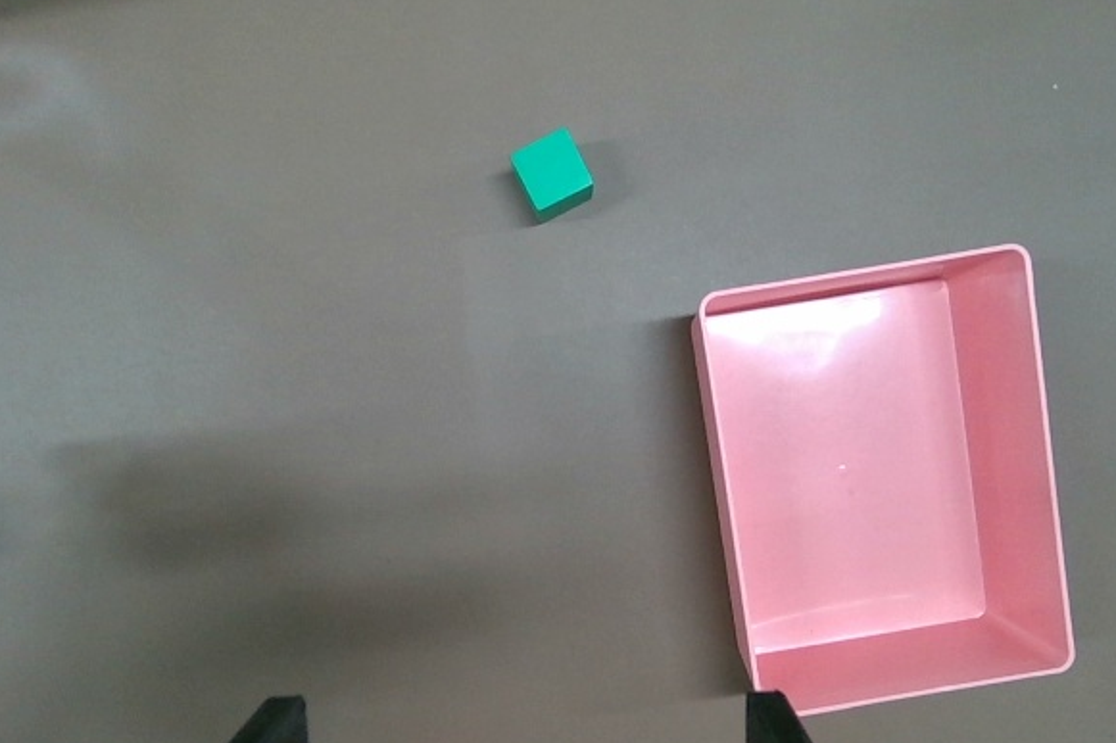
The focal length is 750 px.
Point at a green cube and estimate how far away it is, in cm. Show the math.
Location: (554, 171)
Edges: (536, 140), (570, 209)
Size in the image = √((570 − 536)² + (209 − 140)²) = 77 px
Real size ≈ 5.8 cm
Depth = focal length × real size ÷ size in the image = 750 × 5.8 ÷ 77 = 56.5 cm
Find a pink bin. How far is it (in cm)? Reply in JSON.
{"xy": [873, 396], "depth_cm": 62.8}
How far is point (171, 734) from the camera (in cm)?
65.7
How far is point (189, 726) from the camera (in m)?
0.656
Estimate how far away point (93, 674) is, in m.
0.652
